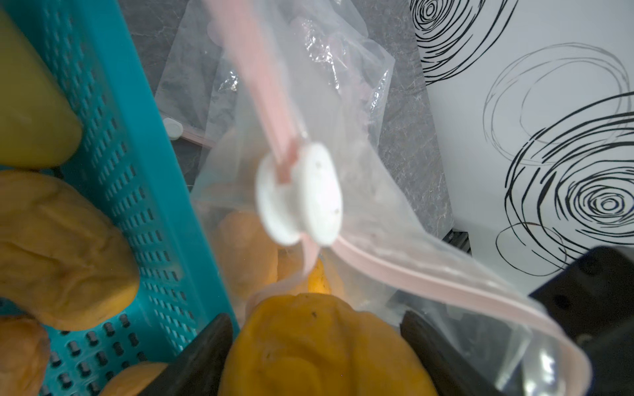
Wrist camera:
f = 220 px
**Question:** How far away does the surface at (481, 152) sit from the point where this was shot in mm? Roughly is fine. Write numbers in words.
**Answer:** five hundred twelve millimetres

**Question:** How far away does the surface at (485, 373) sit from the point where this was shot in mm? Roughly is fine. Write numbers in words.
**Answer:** one hundred seven millimetres

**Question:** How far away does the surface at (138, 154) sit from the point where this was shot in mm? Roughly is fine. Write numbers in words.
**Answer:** ninety-four millimetres

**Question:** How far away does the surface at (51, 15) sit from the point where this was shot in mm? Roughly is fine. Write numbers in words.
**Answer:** one hundred four millimetres

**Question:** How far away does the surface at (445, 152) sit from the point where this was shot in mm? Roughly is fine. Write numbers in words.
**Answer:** five hundred sixty-six millimetres

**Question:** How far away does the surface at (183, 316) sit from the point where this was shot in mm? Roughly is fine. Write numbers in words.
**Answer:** one hundred twenty-six millimetres

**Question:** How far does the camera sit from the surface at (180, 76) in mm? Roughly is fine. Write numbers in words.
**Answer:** one hundred ninety-seven millimetres

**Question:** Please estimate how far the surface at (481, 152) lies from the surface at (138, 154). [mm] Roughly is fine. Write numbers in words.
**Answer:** six hundred twenty-eight millimetres

